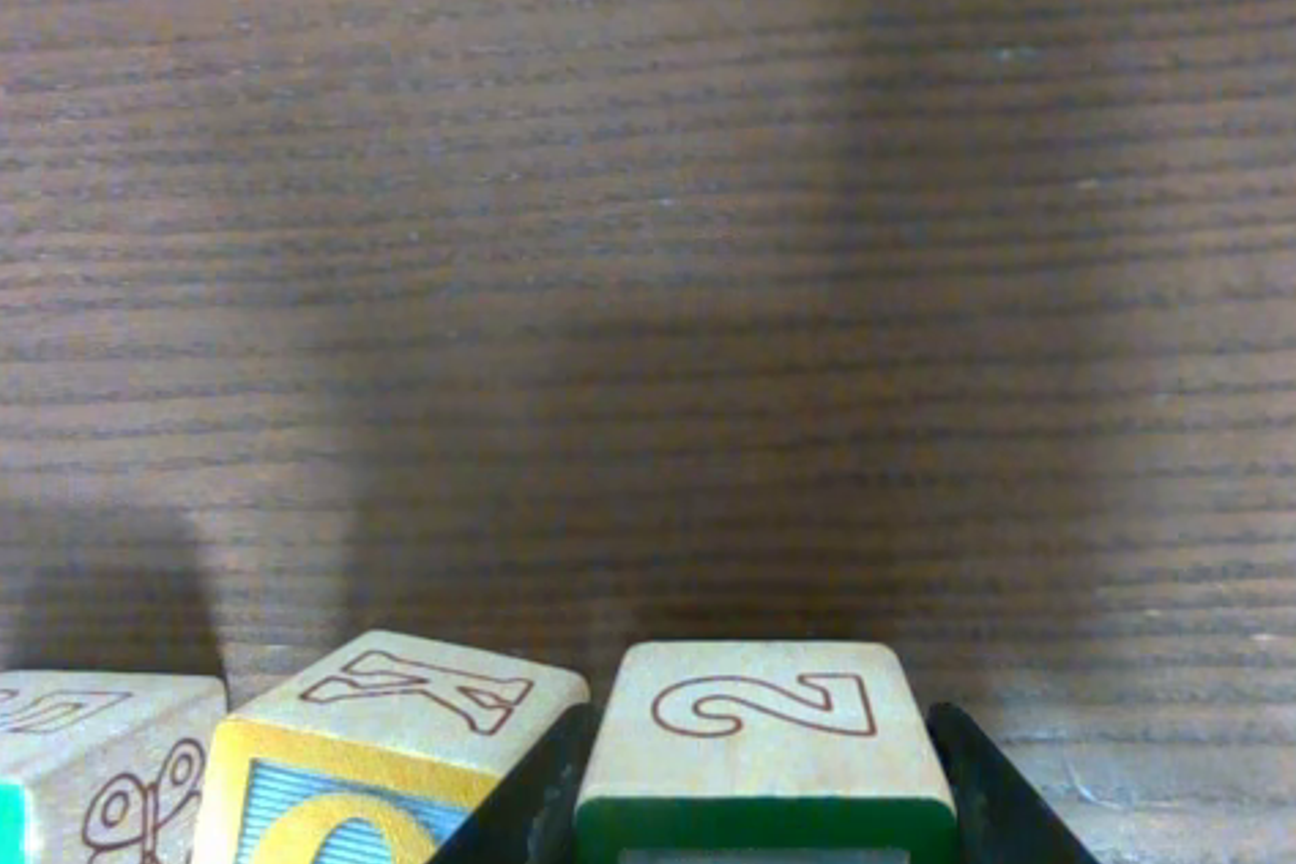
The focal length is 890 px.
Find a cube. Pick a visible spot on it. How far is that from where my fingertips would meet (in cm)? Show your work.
Where the fingertips would meet: at (738, 761), depth ~ 9.5 cm
Cube: at (769, 827), depth ~ 6.9 cm
Ahead = object depth - fingertip depth = 6.9 - 9.5 = -2.6 cm
Right of the fingertips ~ 0.3 cm
Down from the fingertips ~ -0.4 cm
Straight-line distance = sqrt(ahead**2 + right**2 + down**2) = sqrt((-2.6)**2 + 0.3**2 + (-0.4)**2) = 2.6 cm
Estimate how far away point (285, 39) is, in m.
0.107
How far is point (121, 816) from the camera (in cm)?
9.3
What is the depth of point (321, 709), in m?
0.088
